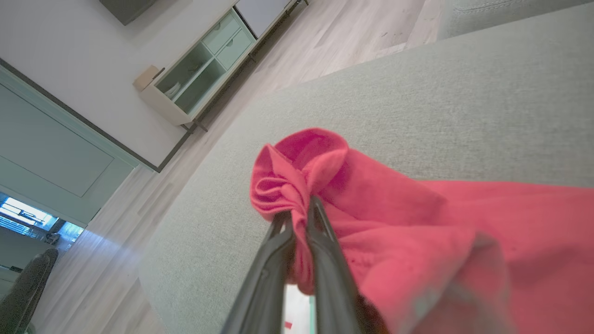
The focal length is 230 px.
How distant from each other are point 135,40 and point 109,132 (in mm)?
743

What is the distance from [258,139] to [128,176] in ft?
9.12

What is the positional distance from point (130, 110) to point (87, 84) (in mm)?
304

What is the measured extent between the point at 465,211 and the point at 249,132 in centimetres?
38.0

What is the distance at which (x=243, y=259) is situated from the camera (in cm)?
24.6

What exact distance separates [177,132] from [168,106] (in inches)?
12.92

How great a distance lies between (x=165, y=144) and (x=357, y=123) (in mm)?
2157

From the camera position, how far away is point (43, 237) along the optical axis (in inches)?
95.25

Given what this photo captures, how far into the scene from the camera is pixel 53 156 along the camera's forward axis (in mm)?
1994

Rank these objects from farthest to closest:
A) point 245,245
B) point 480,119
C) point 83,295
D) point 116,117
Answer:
1. point 116,117
2. point 83,295
3. point 245,245
4. point 480,119

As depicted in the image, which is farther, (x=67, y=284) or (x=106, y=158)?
(x=106, y=158)

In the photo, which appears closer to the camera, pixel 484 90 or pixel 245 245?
pixel 484 90

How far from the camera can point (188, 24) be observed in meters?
1.95

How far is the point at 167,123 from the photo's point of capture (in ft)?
6.50

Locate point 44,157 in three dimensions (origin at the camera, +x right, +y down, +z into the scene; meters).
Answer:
(-2.280, -0.254, 1.954)

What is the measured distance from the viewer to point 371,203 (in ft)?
0.40

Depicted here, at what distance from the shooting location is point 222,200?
34.0 cm

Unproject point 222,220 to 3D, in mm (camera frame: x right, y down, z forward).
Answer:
(-103, 47, 313)

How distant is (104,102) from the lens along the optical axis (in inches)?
65.19

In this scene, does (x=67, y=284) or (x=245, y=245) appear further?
(x=67, y=284)

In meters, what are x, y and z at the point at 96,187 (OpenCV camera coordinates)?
(-2.098, 0.017, 2.330)

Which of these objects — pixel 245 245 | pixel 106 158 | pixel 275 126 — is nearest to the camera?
pixel 245 245

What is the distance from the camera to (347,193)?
0.403ft
